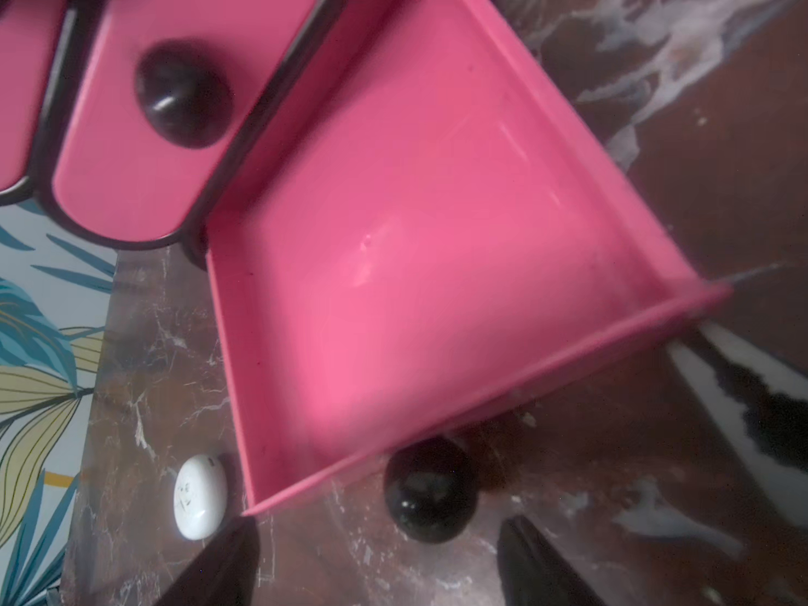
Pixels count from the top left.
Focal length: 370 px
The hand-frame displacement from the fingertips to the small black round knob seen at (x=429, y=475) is 0.02 m right, 0.00 m up and 0.02 m forward.
